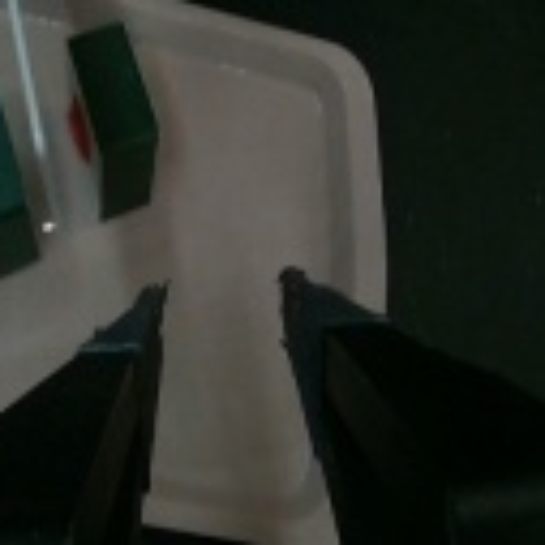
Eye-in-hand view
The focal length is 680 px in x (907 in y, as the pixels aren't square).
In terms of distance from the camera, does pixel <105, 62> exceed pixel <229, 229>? no
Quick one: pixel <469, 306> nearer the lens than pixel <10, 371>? no
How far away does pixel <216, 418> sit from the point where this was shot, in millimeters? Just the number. 238
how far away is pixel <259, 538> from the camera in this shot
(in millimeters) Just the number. 223
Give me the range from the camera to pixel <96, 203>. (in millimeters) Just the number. 247
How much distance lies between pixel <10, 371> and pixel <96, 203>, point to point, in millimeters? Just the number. 55
